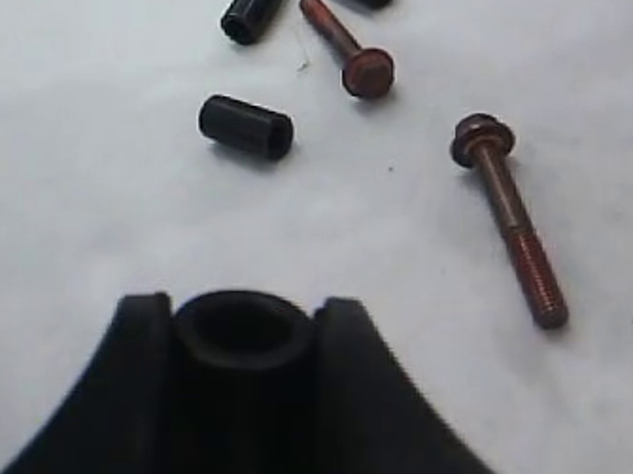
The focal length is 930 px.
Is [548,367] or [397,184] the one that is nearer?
[548,367]

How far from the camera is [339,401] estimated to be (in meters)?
0.092

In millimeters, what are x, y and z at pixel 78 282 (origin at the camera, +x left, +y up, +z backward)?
(85, -16, -329)

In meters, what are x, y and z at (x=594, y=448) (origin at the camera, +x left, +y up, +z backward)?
(-0.068, -0.051, -0.245)

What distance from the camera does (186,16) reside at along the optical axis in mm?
416

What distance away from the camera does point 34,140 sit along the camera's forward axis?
0.389 m

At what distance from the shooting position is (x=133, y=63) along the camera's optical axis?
40.4 centimetres

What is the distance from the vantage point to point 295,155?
1.109 feet

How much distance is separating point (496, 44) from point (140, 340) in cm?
27.1

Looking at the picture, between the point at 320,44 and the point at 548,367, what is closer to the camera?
the point at 548,367

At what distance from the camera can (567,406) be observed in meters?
0.253

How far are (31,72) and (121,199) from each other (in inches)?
4.47

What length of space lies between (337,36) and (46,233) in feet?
0.443

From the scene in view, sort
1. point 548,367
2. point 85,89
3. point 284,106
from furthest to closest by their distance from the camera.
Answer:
point 85,89
point 284,106
point 548,367

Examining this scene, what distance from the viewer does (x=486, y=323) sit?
0.900 ft

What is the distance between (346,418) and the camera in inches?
3.49

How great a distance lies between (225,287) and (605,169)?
12.6 centimetres

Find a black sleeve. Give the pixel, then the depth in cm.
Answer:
(237, 459), 10.4 cm
